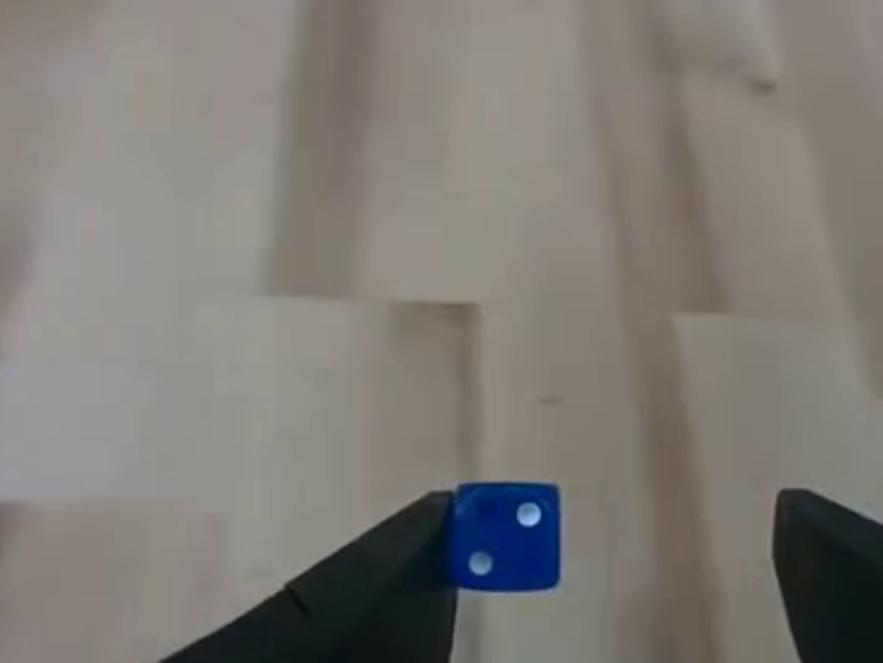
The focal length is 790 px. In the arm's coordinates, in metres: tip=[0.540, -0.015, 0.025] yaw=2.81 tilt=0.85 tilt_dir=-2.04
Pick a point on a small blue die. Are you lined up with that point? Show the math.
Small blue die: at (505, 540)
Where the gripper would land if it went straight down: (575, 584)
Error right in the picture: about -0.018 m
Error up in the picture: about -0.006 m (measured parallel to the ground, though from here the point appears above the landing spot)
Picture right, in the arm's axes = (cos(yaw), sin(yaw)) = (cos(2.81), sin(2.81)) = (-0.946, 0.326)
Picture up, in the arm's axes = (-sin(yaw), cos(yaw)) = (-0.326, -0.946)
Move = error right * picture right + error up * picture up = -0.018 * (-0.946, 0.326) + (-0.006) * (-0.326, -0.946) = (0.019, 0.000) m
New position = tip + move = (0.540, -0.015) + (0.019, 0.000) = (0.559, -0.015) m
Length of the move = sqrt(0.019^2 + 0.000^2) = 0.019 m
Lined up (within 0.02 m)? 0.019 < 0.02, so yes
